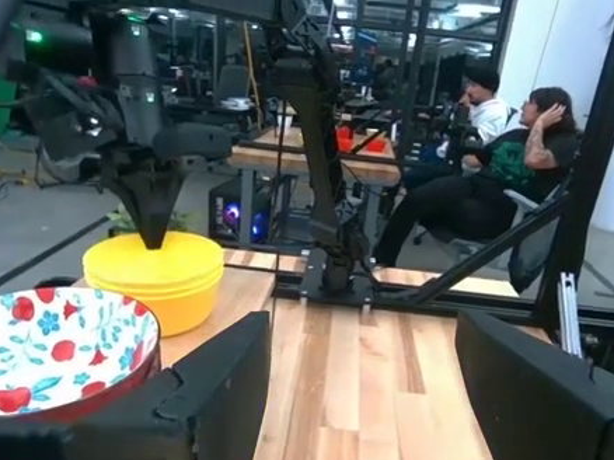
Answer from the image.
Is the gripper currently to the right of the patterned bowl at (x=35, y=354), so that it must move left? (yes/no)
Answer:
Yes.
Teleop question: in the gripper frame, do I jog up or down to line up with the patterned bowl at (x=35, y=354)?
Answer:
down
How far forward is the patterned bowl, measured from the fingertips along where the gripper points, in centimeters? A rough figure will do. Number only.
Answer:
15
